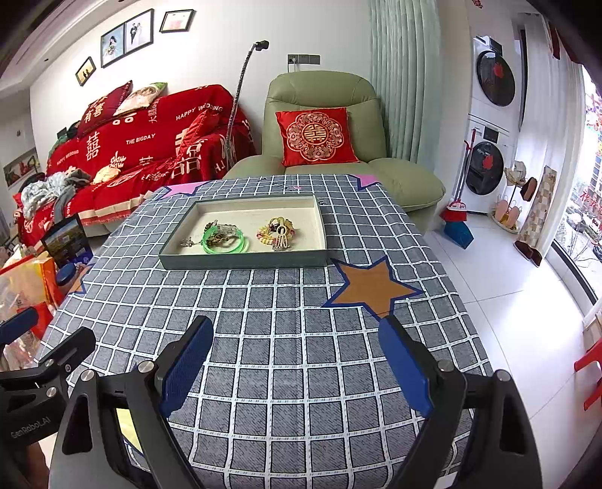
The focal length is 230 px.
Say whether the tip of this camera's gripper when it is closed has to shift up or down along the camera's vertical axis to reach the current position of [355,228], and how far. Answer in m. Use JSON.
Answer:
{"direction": "up", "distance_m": 0.095}

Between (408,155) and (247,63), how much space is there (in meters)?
1.011

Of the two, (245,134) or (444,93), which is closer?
(444,93)

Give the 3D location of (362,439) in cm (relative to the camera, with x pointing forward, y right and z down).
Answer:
(17.3, 6.9, 18.5)

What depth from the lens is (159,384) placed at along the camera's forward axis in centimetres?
6.1

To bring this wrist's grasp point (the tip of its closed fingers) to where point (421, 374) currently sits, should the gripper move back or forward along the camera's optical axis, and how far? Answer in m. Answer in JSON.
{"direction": "back", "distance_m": 0.064}

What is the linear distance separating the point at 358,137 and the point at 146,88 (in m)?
1.773

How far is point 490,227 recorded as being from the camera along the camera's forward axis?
1582 millimetres

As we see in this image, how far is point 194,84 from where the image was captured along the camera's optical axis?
1399 mm

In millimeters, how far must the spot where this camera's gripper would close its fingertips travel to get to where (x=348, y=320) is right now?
184

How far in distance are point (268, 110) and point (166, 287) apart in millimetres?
1329

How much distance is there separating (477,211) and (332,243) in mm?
2064

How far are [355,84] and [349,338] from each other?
1541 mm

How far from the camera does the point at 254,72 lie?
1.395m

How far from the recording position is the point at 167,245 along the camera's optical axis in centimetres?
38.4

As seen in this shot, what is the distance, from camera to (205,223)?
0.491 m

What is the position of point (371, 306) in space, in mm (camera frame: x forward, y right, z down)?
(308, 108, 70)

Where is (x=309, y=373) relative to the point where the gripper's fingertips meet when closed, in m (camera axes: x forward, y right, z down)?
(0.108, 0.015, 0.094)

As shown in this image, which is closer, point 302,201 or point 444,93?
point 302,201

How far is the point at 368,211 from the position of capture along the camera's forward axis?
526 millimetres

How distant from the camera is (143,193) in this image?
3.519 ft

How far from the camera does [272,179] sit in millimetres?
684

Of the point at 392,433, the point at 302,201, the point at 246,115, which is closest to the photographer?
the point at 392,433

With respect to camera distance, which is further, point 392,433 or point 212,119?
point 212,119

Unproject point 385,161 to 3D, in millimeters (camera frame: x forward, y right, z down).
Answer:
(1094, 481, -509)

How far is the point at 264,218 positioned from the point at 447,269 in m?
1.224

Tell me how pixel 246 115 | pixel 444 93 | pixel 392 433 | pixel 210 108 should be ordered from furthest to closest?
pixel 246 115, pixel 210 108, pixel 444 93, pixel 392 433
